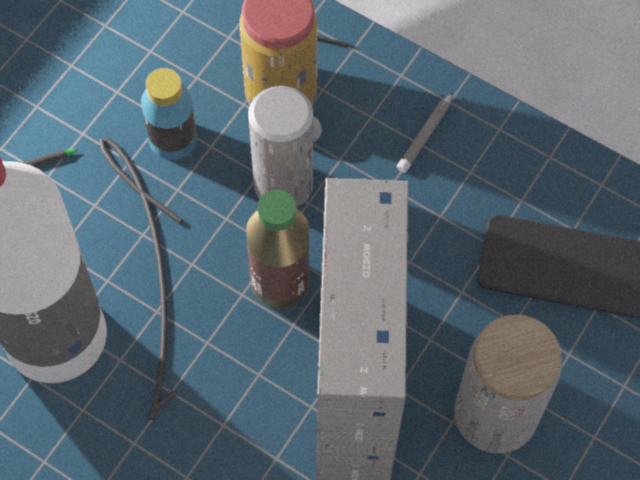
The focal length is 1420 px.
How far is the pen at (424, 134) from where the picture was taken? 1.30 metres.
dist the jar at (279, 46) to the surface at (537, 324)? 0.33 metres.
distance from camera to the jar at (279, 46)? 1.20 metres.
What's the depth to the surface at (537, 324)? 1.07 metres.
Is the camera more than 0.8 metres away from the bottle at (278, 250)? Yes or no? Yes.
